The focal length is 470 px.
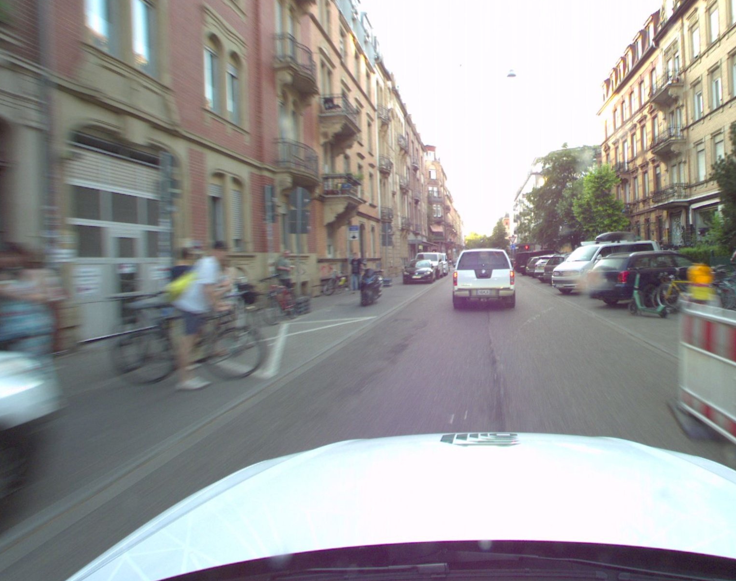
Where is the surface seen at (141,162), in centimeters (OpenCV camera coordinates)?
(-458, -269, 1098)

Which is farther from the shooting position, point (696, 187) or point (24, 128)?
point (696, 187)

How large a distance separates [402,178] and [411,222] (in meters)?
6.22

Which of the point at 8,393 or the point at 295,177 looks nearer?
the point at 8,393

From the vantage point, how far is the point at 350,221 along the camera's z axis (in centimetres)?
2592

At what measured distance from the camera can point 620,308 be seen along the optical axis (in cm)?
1170

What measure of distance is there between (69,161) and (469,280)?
873 cm

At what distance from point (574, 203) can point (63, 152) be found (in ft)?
111

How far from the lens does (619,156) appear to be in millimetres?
38183

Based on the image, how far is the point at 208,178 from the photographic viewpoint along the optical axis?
13116 millimetres

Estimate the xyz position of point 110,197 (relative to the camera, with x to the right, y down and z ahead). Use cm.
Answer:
(-579, -218, 1245)

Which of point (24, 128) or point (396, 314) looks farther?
point (396, 314)

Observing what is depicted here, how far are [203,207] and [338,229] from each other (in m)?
10.9

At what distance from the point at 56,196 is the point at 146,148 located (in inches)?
108

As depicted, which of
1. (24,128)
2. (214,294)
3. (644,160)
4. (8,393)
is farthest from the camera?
(644,160)

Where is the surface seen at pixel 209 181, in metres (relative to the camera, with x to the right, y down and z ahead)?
(-3.95, -2.81, 13.20)

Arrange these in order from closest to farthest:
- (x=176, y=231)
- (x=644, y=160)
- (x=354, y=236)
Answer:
(x=176, y=231) → (x=354, y=236) → (x=644, y=160)

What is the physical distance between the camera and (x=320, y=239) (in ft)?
68.1

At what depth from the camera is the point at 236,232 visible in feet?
48.0

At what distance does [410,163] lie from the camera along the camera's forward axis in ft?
157

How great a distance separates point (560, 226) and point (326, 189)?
2978 centimetres

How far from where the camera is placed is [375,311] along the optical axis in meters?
13.8

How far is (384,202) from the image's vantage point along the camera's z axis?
34.6 metres
